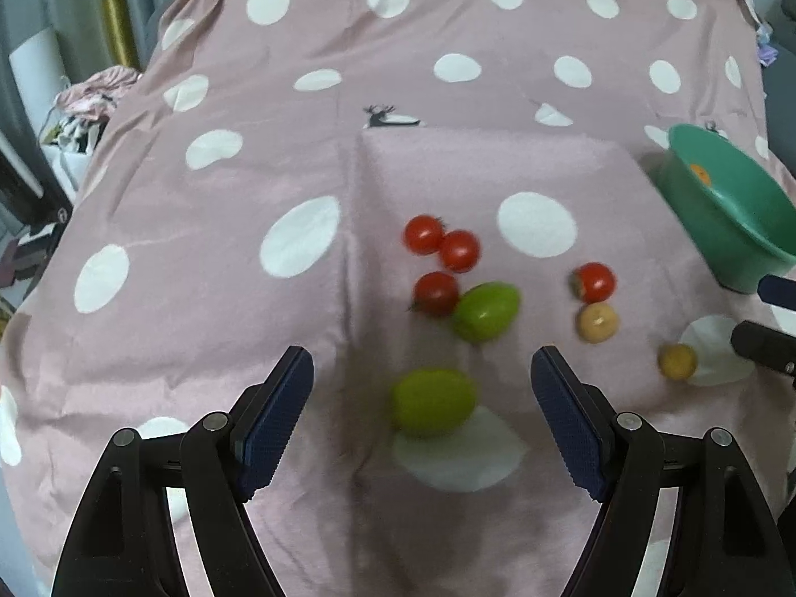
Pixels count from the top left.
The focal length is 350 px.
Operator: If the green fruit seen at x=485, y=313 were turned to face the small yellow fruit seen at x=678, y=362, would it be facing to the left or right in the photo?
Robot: Right
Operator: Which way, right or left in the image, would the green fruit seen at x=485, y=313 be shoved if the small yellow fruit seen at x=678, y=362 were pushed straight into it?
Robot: Left
